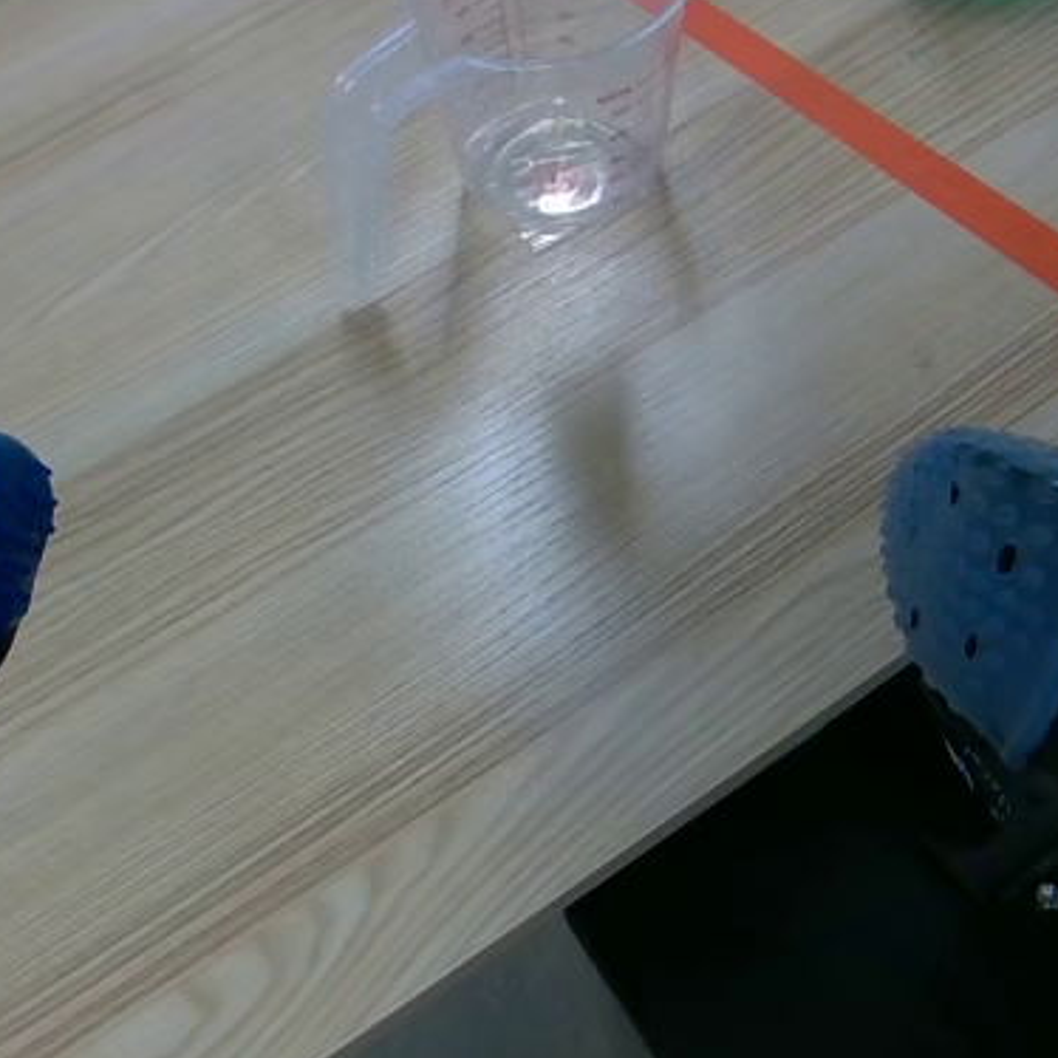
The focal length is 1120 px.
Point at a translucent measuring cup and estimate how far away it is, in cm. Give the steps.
Location: (544, 66)
Edge pixels: (328, 136), (681, 20)
Size in pixels = sqrt((681 - 328)^2 + (136 - 20)^2) = 372 px
True size: about 11.3 cm
Distance = focal length * true size / size in pixels = 1120 * 11.3 / 372 = 34.0 cm
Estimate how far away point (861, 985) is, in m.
0.44
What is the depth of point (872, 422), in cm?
33.1
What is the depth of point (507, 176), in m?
0.38
